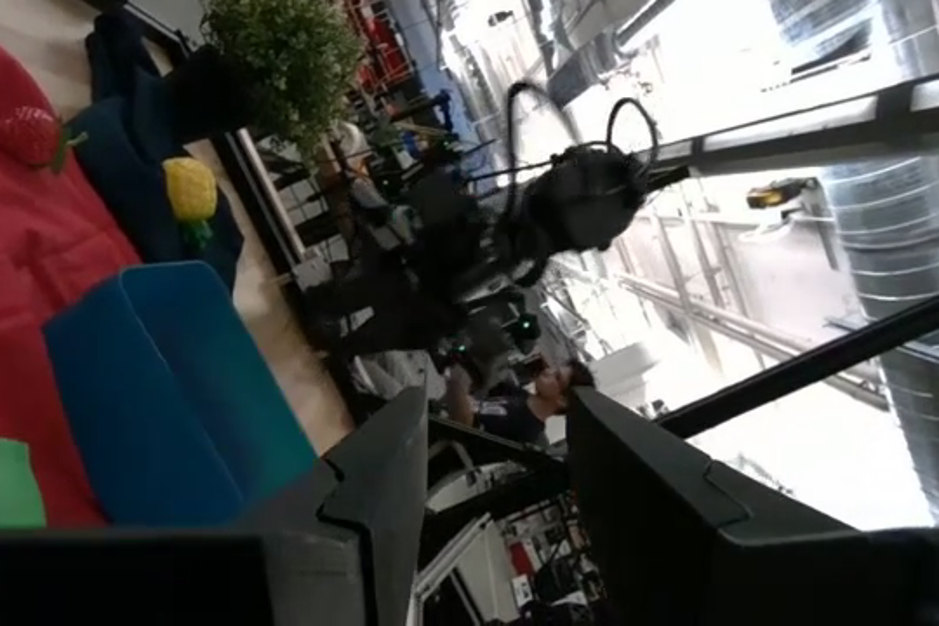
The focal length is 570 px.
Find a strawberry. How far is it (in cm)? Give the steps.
Location: (28, 133)
Edge pixels: (19, 159), (48, 114)
Size in pixels = √((48 − 19)² + (159 − 114)²) = 54 px
Physical size ≈ 3.2 cm
Distance = focal length × physical size / size in pixels = 570 × 3.2 / 54 = 33.8 cm
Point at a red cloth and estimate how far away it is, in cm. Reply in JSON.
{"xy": [13, 242], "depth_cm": 29.3}
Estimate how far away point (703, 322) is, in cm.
436.1
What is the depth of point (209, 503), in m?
0.277
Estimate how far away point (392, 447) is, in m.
0.077
